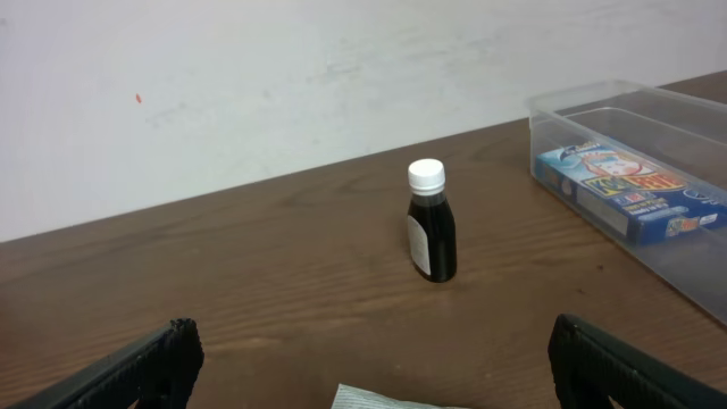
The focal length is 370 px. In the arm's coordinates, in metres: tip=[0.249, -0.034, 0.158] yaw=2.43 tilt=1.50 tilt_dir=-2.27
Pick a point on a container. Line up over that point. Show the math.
Container: at (634, 170)
Going straight down, the gripper lands: below the image
Offset right in the image ≈ 0.228 m
Offset up in the image ≈ 0.233 m
Image right, in the arm's axes = (cos(yaw), sin(yaw)) = (cos(2.43), sin(2.43)) = (-0.757, 0.653)
Image up, in the arm's axes = (-sin(yaw), cos(yaw)) = (-0.653, -0.757)
Move = offset right × image right + offset up × image up = 0.228 × (-0.757, 0.653) + 0.233 × (-0.653, -0.757) = (-0.325, -0.027) m
Goal = tip + move = (0.249, -0.034) + (-0.325, -0.027) = (-0.076, -0.061) m
Length of the move = √((-0.325)² + (-0.027)²) = 0.326 m
Already lined up (within 0.02 m)? 0.326 ≥ 0.02, so no
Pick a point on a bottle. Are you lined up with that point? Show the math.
Bottle: at (433, 239)
Going straight down, the gripper lands: below the image
Offset right in the image ≈ 0.041 m
Offset up in the image ≈ 0.195 m
Image right, in the arm's axes = (cos(yaw), sin(yaw)) = (cos(2.43), sin(2.43)) = (-0.757, 0.653)
Image up, in the arm's axes = (-sin(yaw), cos(yaw)) = (-0.653, -0.757)
Move = offset right × image right + offset up × image up = 0.041 × (-0.757, 0.653) + 0.195 × (-0.653, -0.757) = (-0.158, -0.121) m
Goal = tip + move = (0.249, -0.034) + (-0.158, -0.121) = (0.091, -0.155) m
Length of the move = √((-0.158)² + (-0.121)²) = 0.199 m
Lined up (within 0.02 m)? 0.199 ≥ 0.02, so no
